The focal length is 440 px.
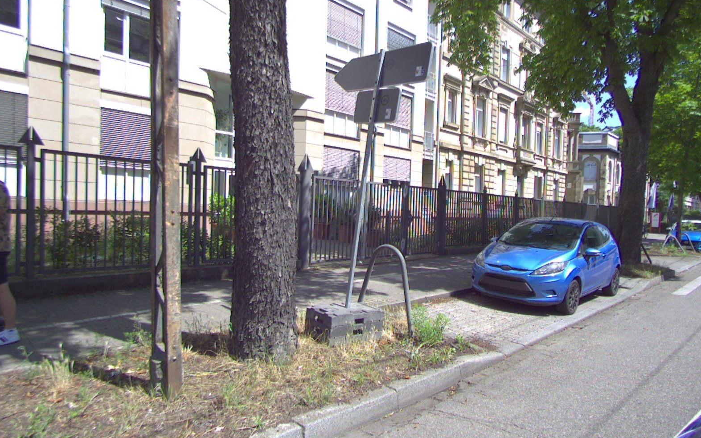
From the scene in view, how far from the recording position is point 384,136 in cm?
2047

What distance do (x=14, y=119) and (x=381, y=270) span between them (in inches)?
373

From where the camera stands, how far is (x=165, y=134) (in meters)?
2.96

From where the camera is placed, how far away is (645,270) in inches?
441

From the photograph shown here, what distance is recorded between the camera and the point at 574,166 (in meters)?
37.1

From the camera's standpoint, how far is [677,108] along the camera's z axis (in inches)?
712

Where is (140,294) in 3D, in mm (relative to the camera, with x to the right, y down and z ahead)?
(-3108, 1079, 6423)

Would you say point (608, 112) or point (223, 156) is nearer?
point (608, 112)

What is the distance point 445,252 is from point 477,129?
15.3 meters

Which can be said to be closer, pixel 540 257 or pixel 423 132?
pixel 540 257

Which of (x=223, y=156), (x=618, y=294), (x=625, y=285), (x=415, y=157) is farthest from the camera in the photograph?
(x=415, y=157)

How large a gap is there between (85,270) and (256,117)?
6.28 meters

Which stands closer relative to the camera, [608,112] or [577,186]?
[608,112]

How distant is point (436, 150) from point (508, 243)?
52.7 ft

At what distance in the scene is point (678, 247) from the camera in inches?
732

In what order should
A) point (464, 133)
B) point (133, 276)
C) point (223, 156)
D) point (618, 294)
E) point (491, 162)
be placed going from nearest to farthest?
point (133, 276)
point (618, 294)
point (223, 156)
point (464, 133)
point (491, 162)

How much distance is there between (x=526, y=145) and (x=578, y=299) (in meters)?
26.5

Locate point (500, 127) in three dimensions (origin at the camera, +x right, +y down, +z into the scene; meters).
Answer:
(9.53, -5.60, 28.59)

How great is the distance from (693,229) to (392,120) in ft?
74.8

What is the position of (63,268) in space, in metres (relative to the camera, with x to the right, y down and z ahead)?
(-4.40, 0.73, 6.61)

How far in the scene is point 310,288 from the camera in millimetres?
7361

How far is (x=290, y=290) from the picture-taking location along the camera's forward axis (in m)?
7.23

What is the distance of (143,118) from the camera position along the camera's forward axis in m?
12.6
